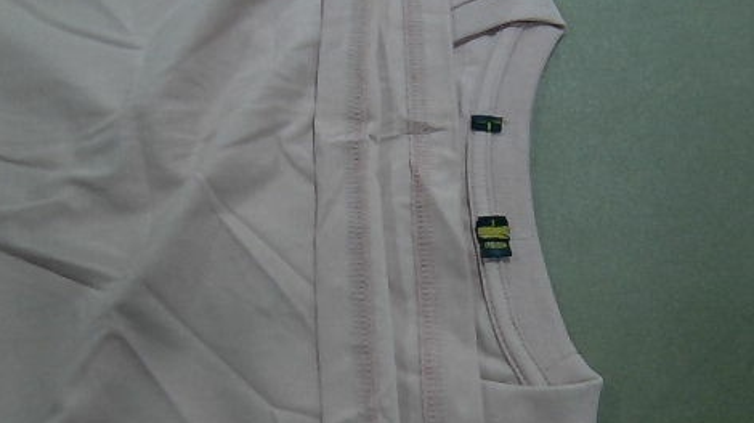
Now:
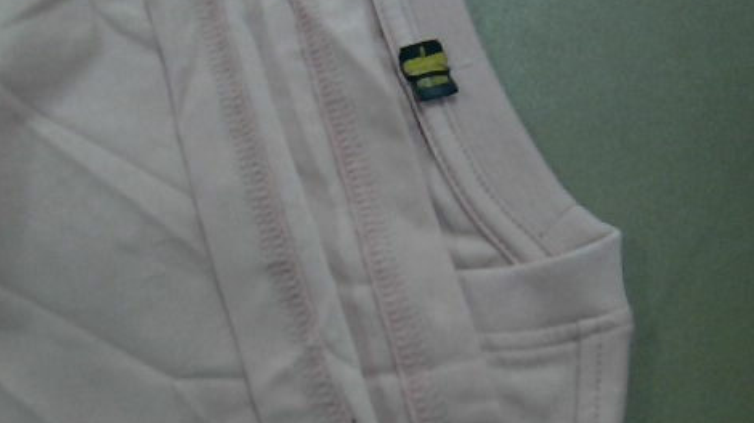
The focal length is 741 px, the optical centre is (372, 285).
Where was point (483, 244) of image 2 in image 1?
[505, 365]
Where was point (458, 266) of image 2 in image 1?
[483, 377]
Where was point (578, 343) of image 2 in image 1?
out of view
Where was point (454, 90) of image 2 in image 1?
[509, 254]
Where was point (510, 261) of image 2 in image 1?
[521, 382]
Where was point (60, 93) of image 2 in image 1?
[243, 199]
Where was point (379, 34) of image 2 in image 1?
[466, 204]
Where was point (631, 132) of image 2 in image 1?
[628, 311]
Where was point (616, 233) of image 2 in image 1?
[600, 379]
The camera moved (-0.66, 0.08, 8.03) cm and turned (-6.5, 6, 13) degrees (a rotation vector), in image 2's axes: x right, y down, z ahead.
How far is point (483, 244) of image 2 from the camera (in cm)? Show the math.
Match in image 1: (505, 365)
Lens distortion: small
Corrected for the turn = (505, 365) rotated by (6.5, -6, -13) degrees = (431, 258)
Disparity in x = 431 − 483 = -52 px
Pixels from centre = 431 − 372 = 59 px
Depth = (focal length × move right − pixels from centre × move ahead) / disparity = (741 × (-0.66) − 59 × 8.03) / (-52) = (-489.06 − 473.77) / (-52) = -962.83 / (-52) = 18.5 cm
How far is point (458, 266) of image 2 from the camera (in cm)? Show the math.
Match in image 1: (483, 377)
Lens distortion: small
Corrected for the turn = (483, 377) rotated by (6.5, -6, -13) degrees = (413, 274)
Disparity in x = 413 − 458 = -45 px
Pixels from centre = 413 − 372 = 41 px
Depth = (focal length × move right − pixels from centre × move ahead) / disparity = (741 × (-0.66) − 41 × 8.03) / (-45) = (-489.06 − 329.23) / (-45) = -818.29 / (-45) = 18.2 cm
